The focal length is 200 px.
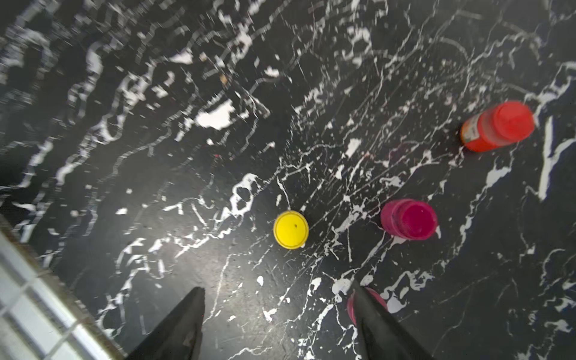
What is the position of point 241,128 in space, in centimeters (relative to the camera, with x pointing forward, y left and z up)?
(21.3, 4.1, 5.3)

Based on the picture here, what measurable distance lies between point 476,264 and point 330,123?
0.190m

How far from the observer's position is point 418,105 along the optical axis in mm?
210

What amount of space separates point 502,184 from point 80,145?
437 mm

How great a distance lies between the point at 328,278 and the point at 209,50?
257 mm

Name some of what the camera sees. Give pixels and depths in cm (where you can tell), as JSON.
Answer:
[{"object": "pink lid", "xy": [350, 307]}, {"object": "open pink jar", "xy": [408, 219], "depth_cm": 16.8}, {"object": "closed red jar", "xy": [498, 125], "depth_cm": 17.2}]

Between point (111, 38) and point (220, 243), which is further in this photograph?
point (111, 38)

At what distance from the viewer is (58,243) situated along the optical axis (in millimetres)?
206

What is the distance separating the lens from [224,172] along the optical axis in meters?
0.209

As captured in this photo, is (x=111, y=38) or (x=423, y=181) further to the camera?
(x=111, y=38)

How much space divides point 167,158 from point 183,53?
4.35 inches

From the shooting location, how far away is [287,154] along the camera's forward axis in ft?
0.685

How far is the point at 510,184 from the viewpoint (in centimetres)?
20.0

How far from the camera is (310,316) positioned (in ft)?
0.630

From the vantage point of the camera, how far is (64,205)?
0.210 m

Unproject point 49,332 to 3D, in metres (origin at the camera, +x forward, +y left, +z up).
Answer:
(0.195, 0.224, -0.136)

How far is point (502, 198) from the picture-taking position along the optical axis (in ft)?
0.652
